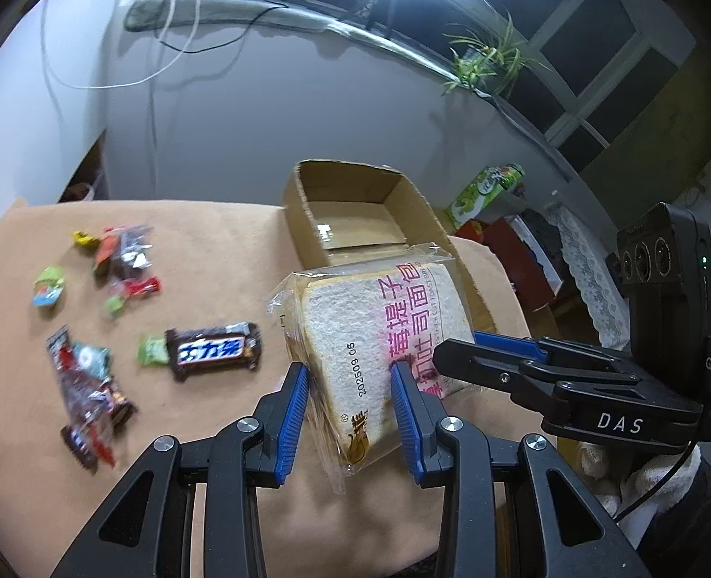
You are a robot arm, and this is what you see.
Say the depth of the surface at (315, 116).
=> 59.3 centimeters
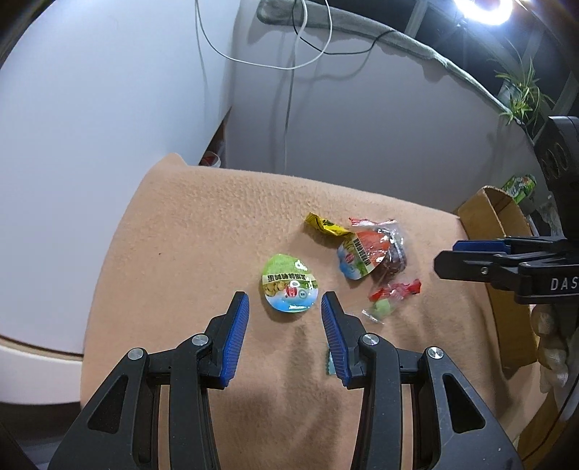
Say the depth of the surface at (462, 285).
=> 20.1 centimeters
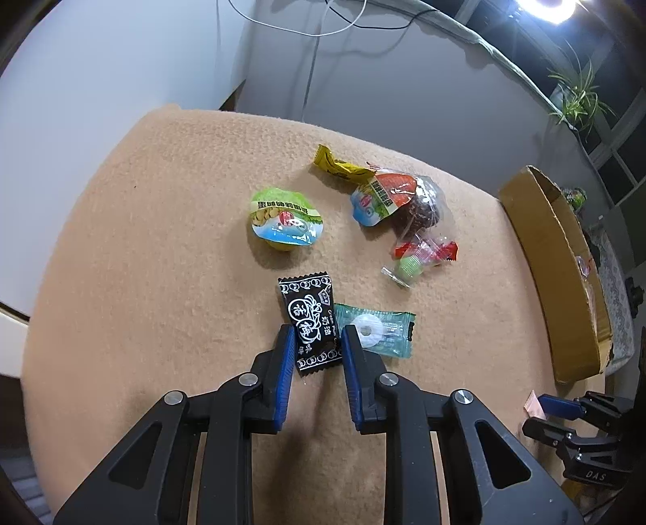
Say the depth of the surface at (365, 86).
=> 47.0 centimeters
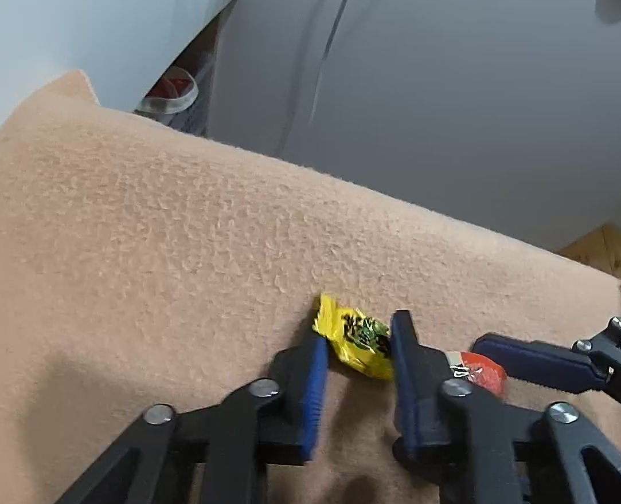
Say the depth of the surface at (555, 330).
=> 15.7 centimeters
